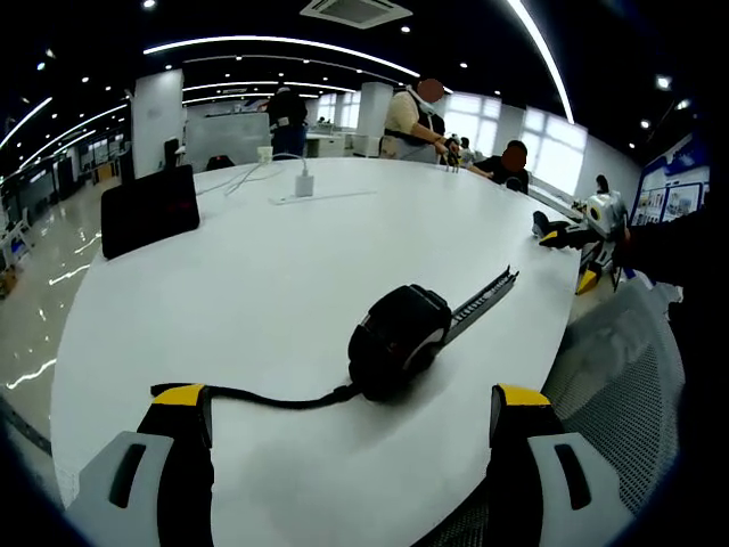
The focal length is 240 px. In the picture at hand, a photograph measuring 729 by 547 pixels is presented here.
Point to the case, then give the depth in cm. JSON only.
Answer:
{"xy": [399, 326], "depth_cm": 14.9}

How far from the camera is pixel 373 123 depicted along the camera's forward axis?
5.269 meters

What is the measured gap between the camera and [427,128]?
1.398 metres

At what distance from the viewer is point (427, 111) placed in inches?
53.98

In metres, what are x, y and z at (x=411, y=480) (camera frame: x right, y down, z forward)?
(0.040, 0.154, 0.131)

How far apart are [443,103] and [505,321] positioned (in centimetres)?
700.4

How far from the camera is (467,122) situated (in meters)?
4.659

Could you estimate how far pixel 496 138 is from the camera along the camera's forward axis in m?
4.238

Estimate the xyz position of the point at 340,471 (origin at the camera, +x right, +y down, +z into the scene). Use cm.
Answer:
(-1.4, 14.2, 13.4)

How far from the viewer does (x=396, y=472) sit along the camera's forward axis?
13.6 cm

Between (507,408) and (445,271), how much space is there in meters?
0.307

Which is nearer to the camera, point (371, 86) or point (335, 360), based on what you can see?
point (335, 360)

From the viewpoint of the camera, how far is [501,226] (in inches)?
25.00

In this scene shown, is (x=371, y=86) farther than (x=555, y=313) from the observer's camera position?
Yes

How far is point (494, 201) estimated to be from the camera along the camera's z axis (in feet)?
3.015

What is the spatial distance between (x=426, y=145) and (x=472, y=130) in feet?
15.408

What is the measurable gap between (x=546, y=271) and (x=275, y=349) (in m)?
0.566

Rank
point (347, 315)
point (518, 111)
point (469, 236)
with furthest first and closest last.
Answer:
point (518, 111) > point (469, 236) > point (347, 315)
